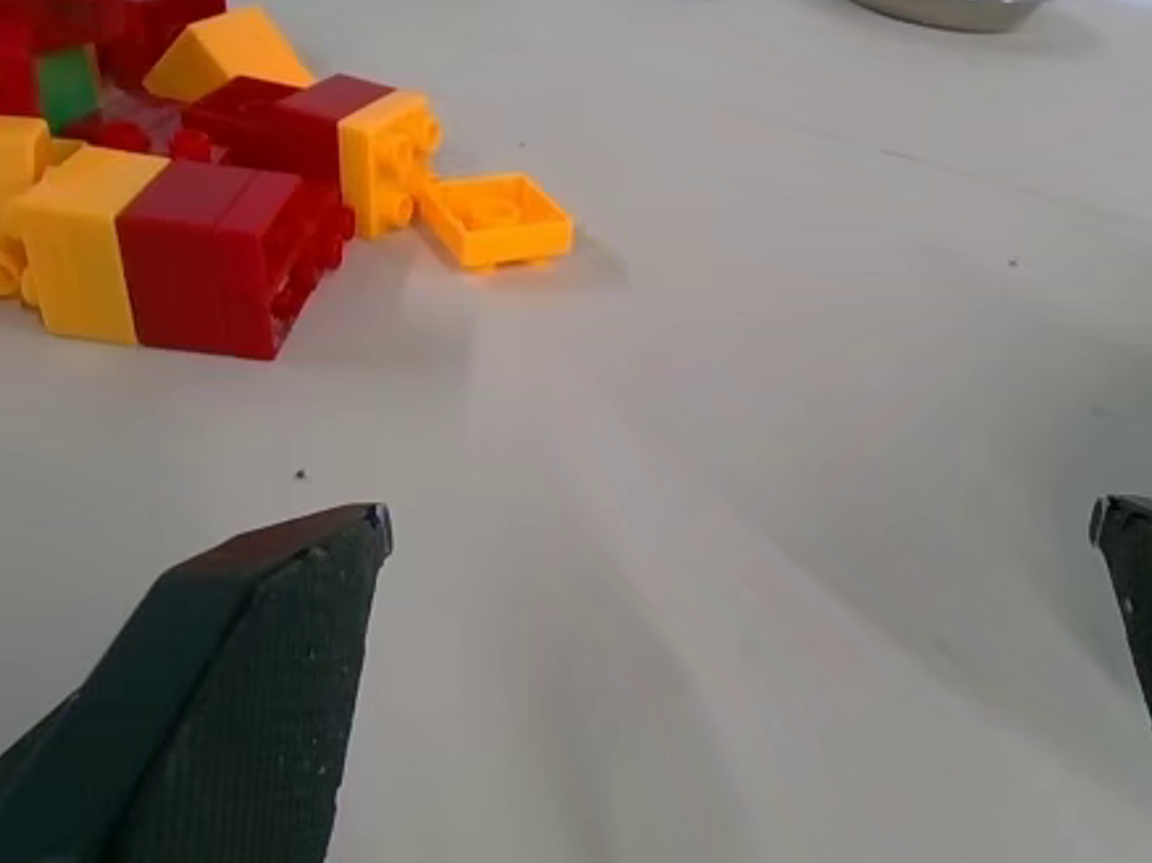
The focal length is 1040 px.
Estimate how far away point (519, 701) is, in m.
0.18
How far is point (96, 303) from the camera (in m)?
0.23
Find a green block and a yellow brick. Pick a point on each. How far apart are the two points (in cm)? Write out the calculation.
Green block: pixel (67, 77), depth ≈ 26.1 cm
Yellow brick: pixel (67, 217), depth ≈ 21.4 cm
Offset in the image plane ≈ 5.6 cm
Depth offset = 26.1 − 21.4 = 4.7 cm
Straight-line distance = √(offset in the image plane² + depth offset²) = √(5.6² + 4.7²) = 7.3 cm
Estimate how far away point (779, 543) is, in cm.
22.2
